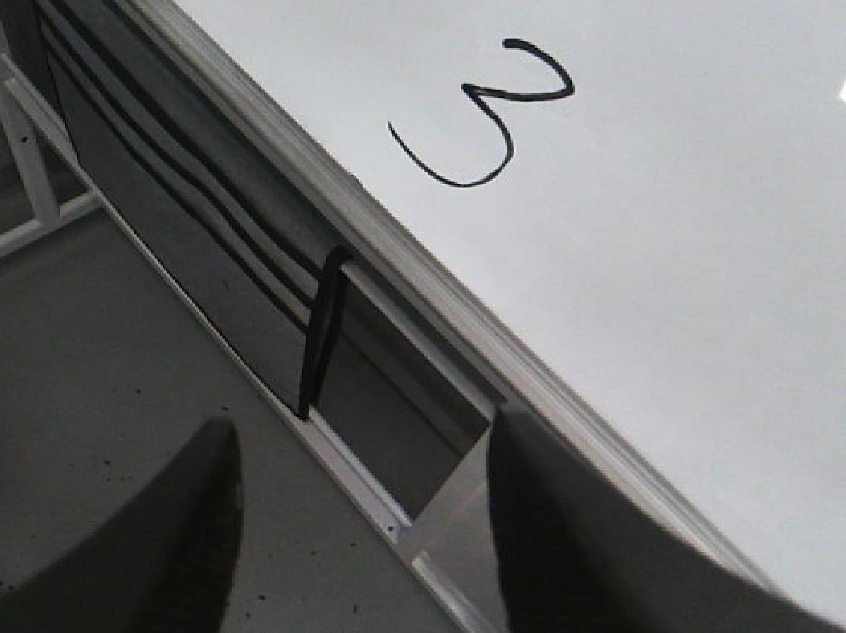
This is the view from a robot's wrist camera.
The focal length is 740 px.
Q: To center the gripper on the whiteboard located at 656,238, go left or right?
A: right
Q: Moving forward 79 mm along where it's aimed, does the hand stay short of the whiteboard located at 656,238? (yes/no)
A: yes
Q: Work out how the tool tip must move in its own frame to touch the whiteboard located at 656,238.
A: 114 mm to the right / 22 mm down / 175 mm forward
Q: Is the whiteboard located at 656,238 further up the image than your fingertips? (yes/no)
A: yes
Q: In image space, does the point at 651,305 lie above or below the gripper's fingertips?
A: above
